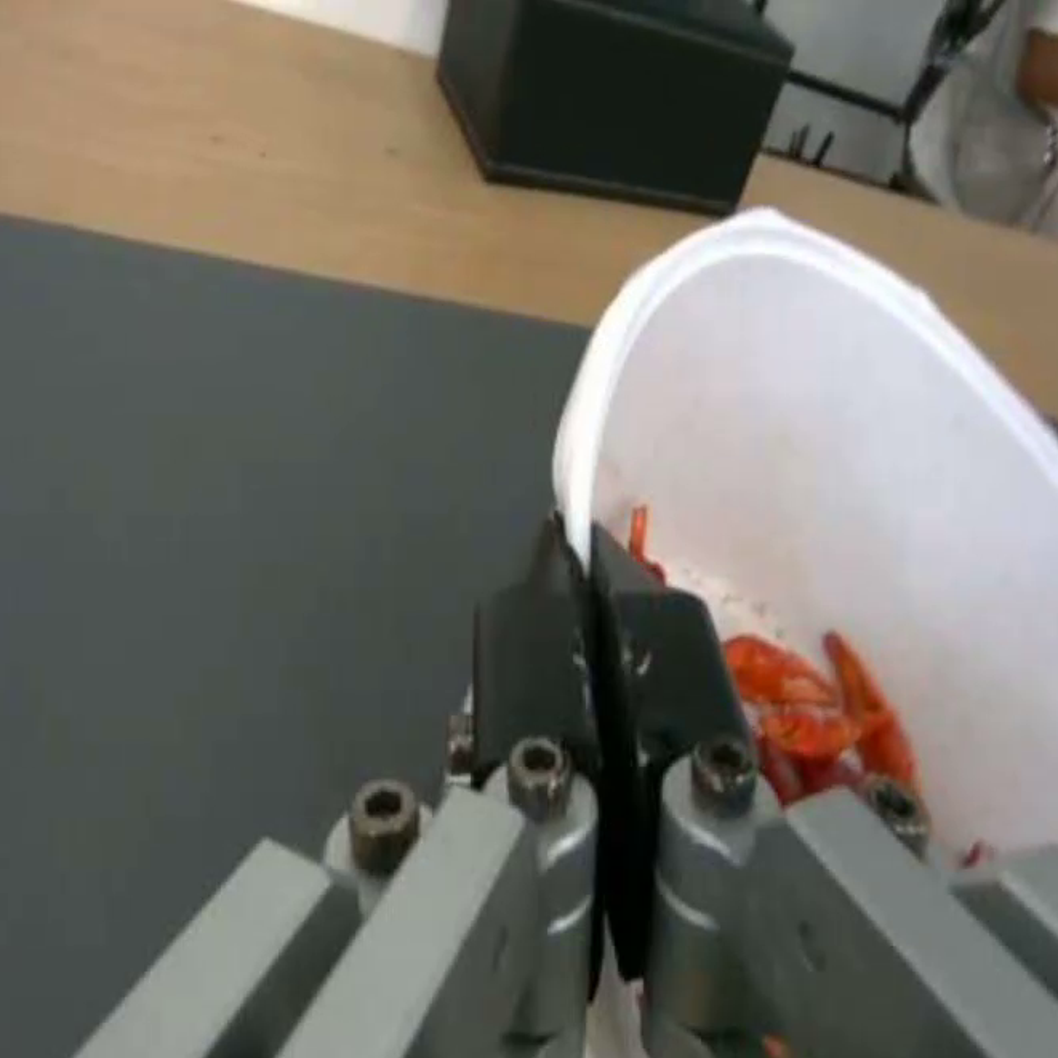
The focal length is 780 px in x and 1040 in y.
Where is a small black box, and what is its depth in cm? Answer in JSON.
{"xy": [639, 100], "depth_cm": 49.9}
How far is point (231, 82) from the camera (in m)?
0.483
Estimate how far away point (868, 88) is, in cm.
303.8
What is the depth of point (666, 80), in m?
0.498
